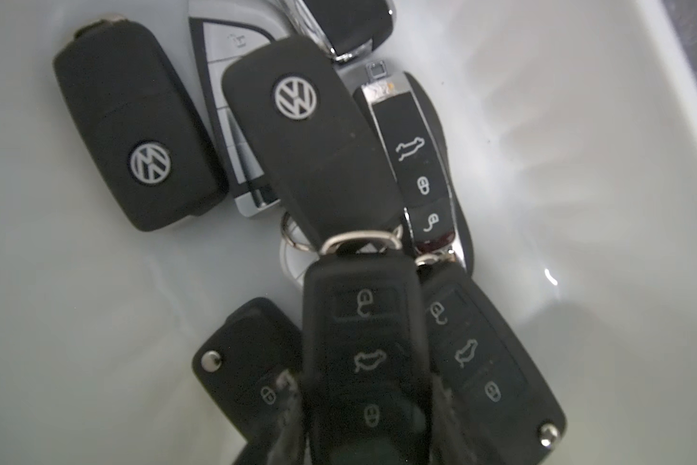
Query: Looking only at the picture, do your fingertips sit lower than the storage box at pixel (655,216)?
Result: Yes.
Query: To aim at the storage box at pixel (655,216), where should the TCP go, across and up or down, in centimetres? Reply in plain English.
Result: 8.7 centimetres to the right and 4.3 centimetres up in the tool frame.
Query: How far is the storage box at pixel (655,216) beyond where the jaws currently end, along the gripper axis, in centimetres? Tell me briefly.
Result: Around 2.2 centimetres forward.
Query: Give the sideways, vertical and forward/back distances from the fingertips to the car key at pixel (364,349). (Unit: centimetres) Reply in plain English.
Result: 0.1 centimetres to the left, 2.0 centimetres up and 0.4 centimetres back from the fingertips.
